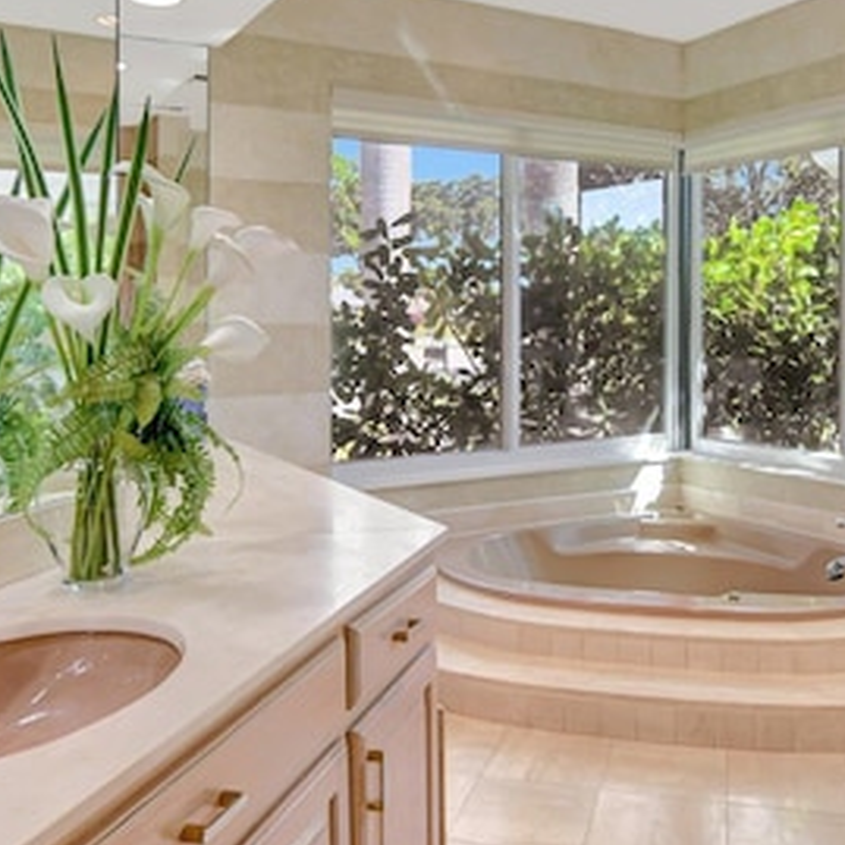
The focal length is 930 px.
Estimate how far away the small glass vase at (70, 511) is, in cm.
149.9
